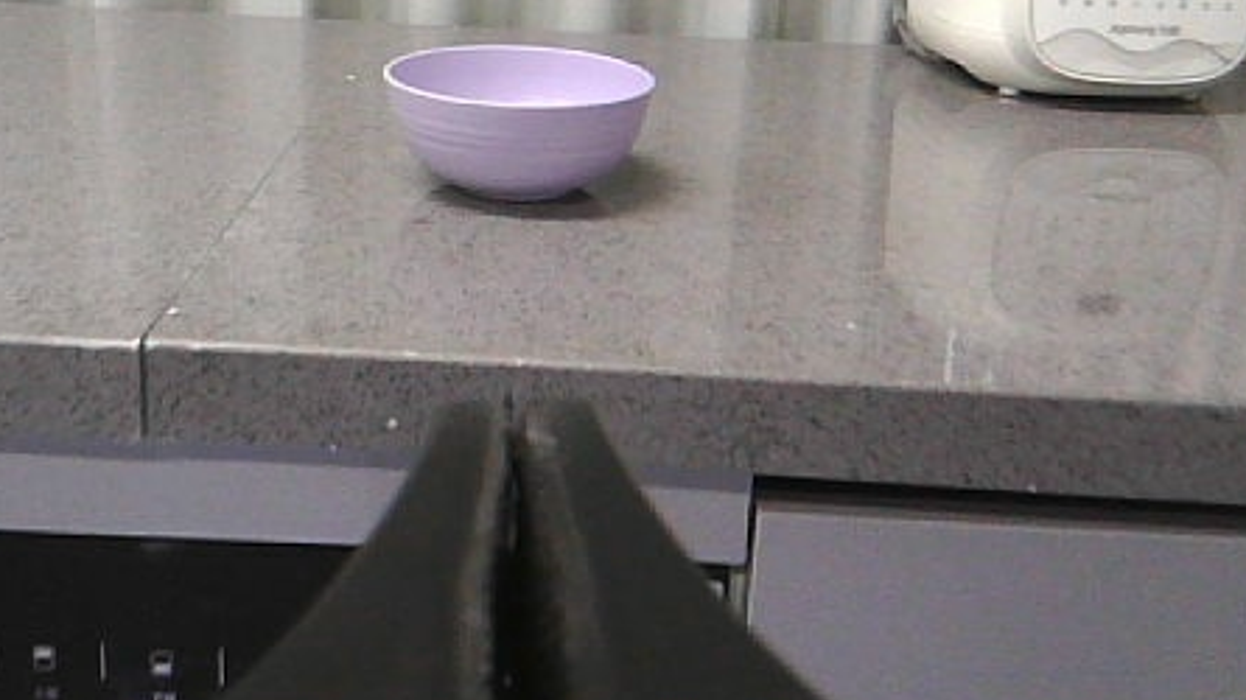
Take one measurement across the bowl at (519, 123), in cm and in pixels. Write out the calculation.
Physical size ≈ 11.4 cm
Opposite edges: (401, 123), (642, 123)
Size in the image = 642 - 401 = 241 px
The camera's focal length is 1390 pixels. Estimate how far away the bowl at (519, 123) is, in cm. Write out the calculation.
Depth = focal length × physical size / size in the image = 1390 × 11.4 / 241 = 65.8 cm
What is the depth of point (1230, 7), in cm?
87.0
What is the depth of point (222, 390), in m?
0.508
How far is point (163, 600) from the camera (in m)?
0.545
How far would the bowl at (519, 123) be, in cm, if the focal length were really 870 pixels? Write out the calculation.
Depth = focal length × physical size / size in the image = 870 × 11.4 / 241 = 41.2 cm
